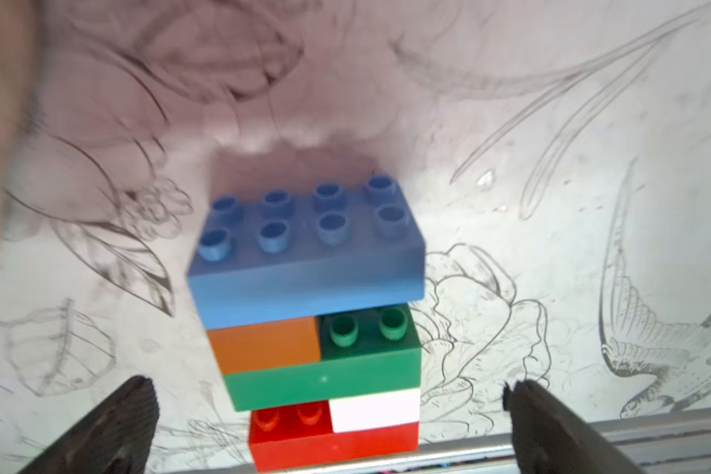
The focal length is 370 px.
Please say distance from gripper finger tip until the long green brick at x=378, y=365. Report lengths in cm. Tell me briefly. roughly 3 cm
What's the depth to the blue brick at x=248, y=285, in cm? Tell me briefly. Maybe 10 cm.
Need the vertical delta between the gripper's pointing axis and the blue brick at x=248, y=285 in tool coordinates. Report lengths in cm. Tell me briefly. Move 2 cm up.
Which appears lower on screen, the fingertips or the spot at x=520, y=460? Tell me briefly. The spot at x=520, y=460 is lower in the 2D image.
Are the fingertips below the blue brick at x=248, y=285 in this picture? Yes.
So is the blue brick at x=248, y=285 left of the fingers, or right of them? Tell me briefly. Left!
